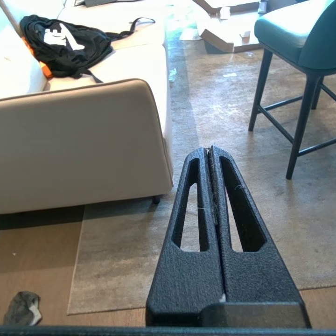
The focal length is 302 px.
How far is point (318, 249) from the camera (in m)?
1.158
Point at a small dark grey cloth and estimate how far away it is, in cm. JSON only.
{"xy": [22, 309], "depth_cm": 111.2}
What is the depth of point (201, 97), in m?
1.845
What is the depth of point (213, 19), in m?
2.441
